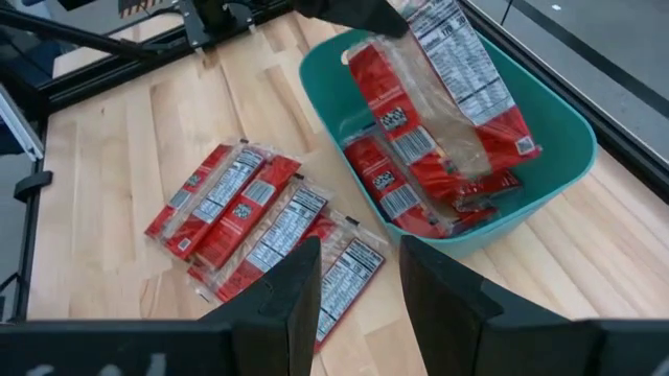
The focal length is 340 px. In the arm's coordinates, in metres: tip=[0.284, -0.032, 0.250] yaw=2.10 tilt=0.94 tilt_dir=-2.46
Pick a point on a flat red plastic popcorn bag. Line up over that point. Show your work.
Flat red plastic popcorn bag: pixel (459, 72)
Going straight down, the gripper lands at: (395, 351)
Gap right in the picture ≈ 0.077 m
Gap up in the picture ≈ 0.190 m
Picture right, in the arm's axes = (cos(yaw), sin(yaw)) = (cos(2.10), sin(2.10)) = (-0.505, 0.863)
Picture up, in the arm's axes = (-sin(yaw), cos(yaw)) = (-0.863, -0.505)
Move = gap right × picture right + gap up × picture up = 0.077 × (-0.505, 0.863) + 0.190 × (-0.863, -0.505) = (-0.203, -0.029) m
Target = tip + move = (0.284, -0.032) + (-0.203, -0.029) = (0.081, -0.061) m
Length of the move = √((-0.203)² + (-0.029)²) = 0.205 m
Lined up already (within 0.02 m)? 0.205 ≥ 0.02, so no
